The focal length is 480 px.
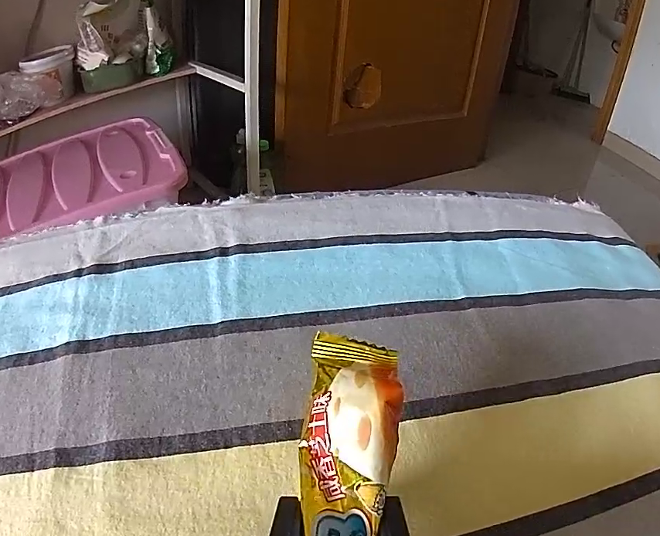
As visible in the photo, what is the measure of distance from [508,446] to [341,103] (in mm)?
1085

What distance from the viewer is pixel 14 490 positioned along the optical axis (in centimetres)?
11.9

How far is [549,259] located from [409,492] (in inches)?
6.39

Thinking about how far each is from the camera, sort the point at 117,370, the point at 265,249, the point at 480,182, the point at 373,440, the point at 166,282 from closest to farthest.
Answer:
the point at 373,440 → the point at 117,370 → the point at 166,282 → the point at 265,249 → the point at 480,182

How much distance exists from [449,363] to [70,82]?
1.040 m

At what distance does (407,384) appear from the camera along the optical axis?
0.165 meters

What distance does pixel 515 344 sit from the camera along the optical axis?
18.6 centimetres

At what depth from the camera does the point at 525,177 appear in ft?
5.281

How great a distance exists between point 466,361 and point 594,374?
0.196 ft

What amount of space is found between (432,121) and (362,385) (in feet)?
4.394

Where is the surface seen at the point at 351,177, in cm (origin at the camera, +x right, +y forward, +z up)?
(5.5, 127.2, 24.8)

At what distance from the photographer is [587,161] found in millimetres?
1921

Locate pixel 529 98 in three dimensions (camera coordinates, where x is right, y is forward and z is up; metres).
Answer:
(1.217, 2.697, 1.138)

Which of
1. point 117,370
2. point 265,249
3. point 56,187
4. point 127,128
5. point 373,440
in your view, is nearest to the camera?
point 373,440

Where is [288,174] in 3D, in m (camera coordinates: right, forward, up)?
(-0.100, 1.148, 0.233)

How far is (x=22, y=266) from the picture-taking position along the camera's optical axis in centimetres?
21.2

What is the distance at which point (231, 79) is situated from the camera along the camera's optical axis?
0.897m

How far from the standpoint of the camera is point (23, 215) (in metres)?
0.620

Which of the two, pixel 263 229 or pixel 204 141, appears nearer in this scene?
pixel 263 229

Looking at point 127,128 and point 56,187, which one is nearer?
point 56,187

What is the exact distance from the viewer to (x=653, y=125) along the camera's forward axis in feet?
6.267

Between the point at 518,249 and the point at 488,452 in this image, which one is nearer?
the point at 488,452

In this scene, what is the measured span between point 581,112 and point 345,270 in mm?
3151
